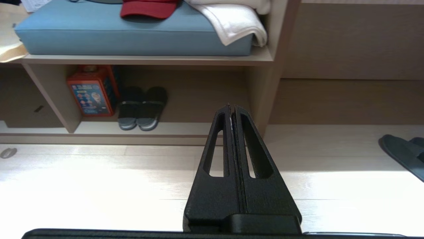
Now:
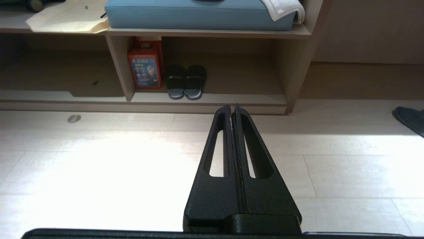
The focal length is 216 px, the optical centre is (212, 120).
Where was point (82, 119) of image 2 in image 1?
[18, 153]
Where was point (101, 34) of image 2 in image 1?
[15, 62]
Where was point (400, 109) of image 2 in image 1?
[388, 138]
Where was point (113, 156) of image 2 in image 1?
[43, 203]
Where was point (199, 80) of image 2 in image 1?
[157, 106]
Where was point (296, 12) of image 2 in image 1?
[253, 35]
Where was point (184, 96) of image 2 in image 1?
[136, 126]
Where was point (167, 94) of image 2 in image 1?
[117, 124]
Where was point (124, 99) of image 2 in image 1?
[66, 131]
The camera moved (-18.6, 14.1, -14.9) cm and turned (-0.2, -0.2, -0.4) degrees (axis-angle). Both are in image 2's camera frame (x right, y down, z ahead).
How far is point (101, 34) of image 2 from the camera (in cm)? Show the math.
In image 1: (15, 62)
Lens distortion: small
Corrected for the turn = (15, 62) rotated by (0.2, 0.2, 0.4) degrees = (17, 60)
Disparity in x = 17 - 101 = -84 px
Pixels from centre = 17 - 212 = -195 px
Depth = (focal length * move right - pixels from centre * move ahead) / disparity = (216 * (-18.6) - (-195) * (-14.9)) / (-84) = (-4017.6 - 2905.5) / (-84) = -6923.1 / (-84) = 82.4 cm
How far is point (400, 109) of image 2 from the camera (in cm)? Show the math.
In image 1: (388, 138)
Lens distortion: small
Corrected for the turn = (388, 138) rotated by (0.2, 0.2, 0.4) degrees = (389, 139)
Disparity in y = 139 - 109 = 30 px
Pixels from centre = 139 - 120 = 19 px
Depth = (focal length * move down - pixels from centre * move ahead) / disparity = (216 * 14.1 - 19 * (-14.9)) / 30 = (3045.6 - (-283.1)) / 30 = 3328.7 / 30 = 111.0 cm
